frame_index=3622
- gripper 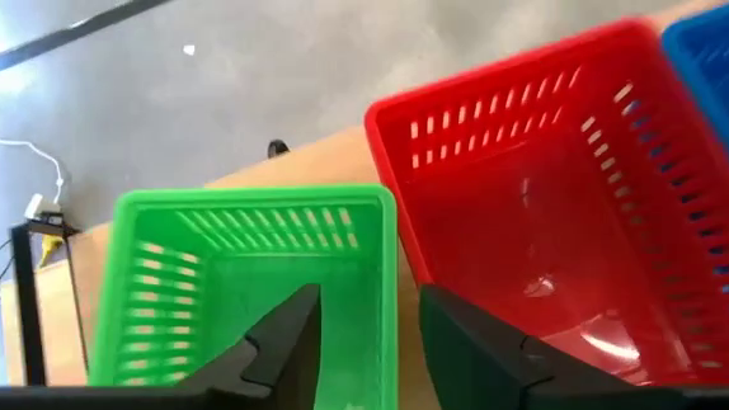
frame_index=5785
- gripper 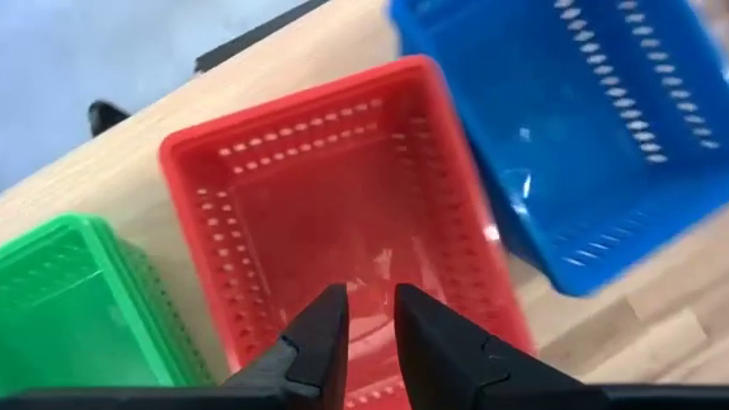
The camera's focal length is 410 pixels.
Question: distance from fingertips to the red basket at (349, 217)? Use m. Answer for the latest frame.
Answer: ~0.124 metres

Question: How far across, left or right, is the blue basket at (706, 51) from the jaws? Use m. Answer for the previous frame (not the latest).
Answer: right by 0.145 metres

